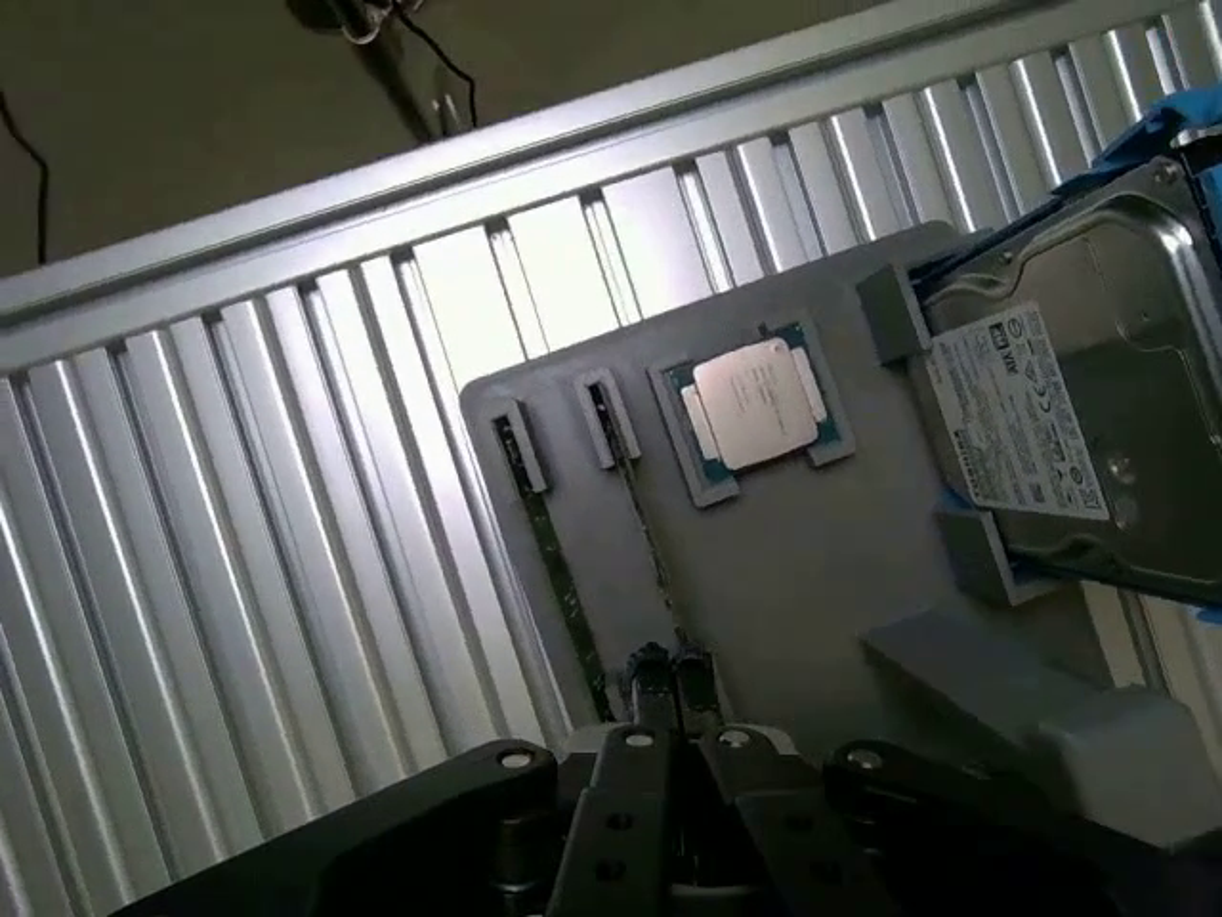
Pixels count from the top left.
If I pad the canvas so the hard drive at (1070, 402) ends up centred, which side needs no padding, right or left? left
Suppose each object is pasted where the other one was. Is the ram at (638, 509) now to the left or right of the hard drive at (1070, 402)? right
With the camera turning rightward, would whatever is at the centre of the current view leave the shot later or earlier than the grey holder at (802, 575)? earlier
